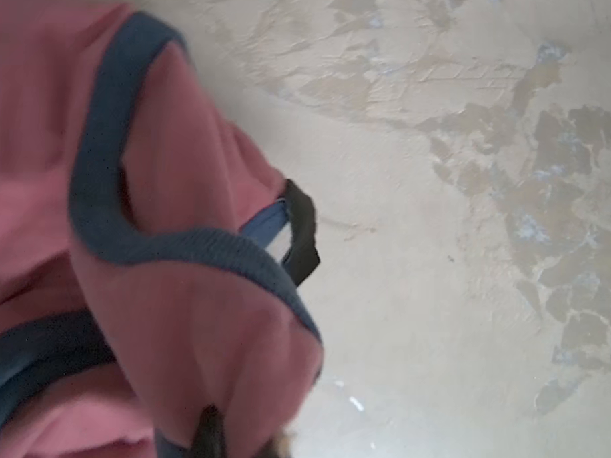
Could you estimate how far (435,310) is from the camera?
0.277 meters

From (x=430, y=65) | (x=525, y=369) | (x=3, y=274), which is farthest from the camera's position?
(x=525, y=369)

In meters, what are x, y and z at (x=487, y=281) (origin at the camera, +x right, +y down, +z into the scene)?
(0.102, 0.026, 0.286)

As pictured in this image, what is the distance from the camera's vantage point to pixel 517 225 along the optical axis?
0.951 feet

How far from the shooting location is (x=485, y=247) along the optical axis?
285 mm

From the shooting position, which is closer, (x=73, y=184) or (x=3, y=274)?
(x=73, y=184)

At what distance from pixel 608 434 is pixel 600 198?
12.9cm

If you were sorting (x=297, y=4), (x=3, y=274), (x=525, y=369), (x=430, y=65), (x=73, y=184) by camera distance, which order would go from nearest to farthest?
(x=73, y=184) → (x=3, y=274) → (x=297, y=4) → (x=430, y=65) → (x=525, y=369)

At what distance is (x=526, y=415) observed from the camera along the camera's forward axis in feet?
0.965

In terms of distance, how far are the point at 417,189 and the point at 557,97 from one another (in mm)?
107

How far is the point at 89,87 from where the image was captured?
14.0cm

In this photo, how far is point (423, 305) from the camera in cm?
27.5

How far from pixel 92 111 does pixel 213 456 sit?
0.351 ft

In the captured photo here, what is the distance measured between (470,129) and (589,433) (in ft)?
0.588

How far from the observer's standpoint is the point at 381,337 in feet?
0.883

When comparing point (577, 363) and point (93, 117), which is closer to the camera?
point (93, 117)

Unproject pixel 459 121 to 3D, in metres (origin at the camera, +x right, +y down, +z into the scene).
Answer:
(0.088, -0.061, 0.278)

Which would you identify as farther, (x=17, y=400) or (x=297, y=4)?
(x=297, y=4)

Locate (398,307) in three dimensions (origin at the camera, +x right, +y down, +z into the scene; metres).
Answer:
(0.049, 0.039, 0.271)

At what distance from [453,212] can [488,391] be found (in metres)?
0.097

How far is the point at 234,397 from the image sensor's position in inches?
3.60

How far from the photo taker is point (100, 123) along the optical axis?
135mm

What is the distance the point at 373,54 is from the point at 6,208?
207 millimetres
